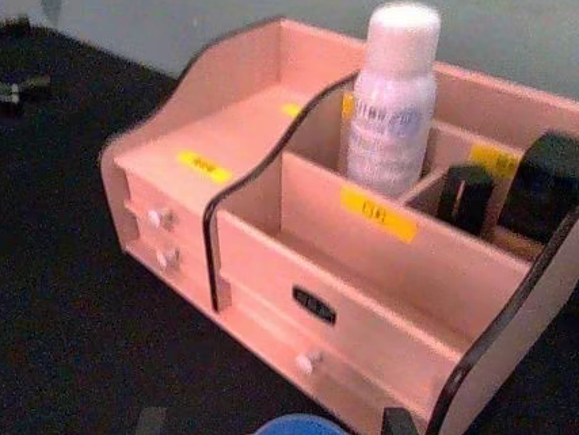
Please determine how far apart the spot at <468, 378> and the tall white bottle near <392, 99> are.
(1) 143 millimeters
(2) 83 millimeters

1

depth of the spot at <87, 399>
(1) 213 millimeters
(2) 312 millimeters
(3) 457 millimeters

2

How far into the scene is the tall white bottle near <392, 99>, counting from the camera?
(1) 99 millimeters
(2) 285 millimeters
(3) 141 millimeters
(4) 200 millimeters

2

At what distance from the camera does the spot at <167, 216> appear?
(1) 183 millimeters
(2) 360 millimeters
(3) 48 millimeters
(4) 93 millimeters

2

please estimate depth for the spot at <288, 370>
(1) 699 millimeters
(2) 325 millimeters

2

